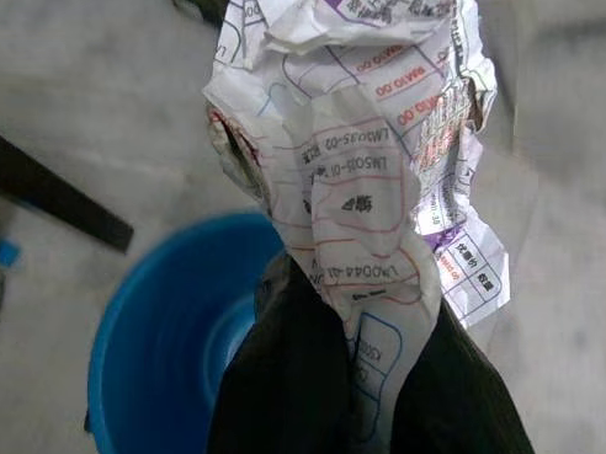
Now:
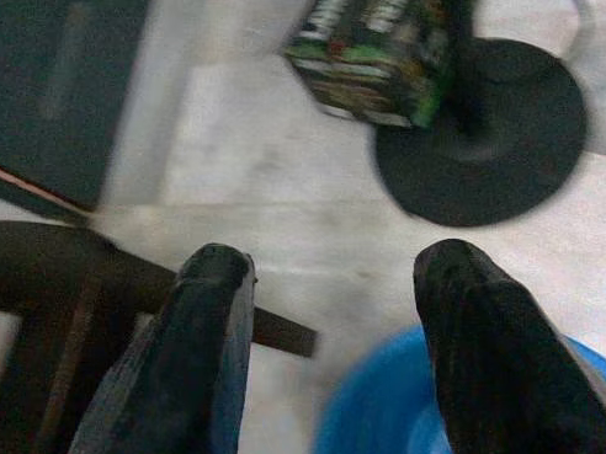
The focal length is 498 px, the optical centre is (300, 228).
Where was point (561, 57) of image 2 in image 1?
hidden
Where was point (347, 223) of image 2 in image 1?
[180, 124]
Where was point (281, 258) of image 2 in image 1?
[105, 148]
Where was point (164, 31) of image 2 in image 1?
out of view
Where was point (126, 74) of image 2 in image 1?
out of view
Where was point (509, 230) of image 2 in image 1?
hidden
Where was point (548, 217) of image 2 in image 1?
hidden
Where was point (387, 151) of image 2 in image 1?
hidden
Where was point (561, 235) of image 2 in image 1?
hidden
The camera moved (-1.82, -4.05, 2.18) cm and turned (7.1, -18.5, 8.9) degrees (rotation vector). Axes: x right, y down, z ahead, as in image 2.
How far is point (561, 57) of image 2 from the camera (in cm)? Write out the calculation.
In image 1: hidden, so can't triangulate
Depth by eye ≈ 64.2 cm
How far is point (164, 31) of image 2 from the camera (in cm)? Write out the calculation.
In image 1: out of view, so can't triangulate
Depth by eye ≈ 95.3 cm
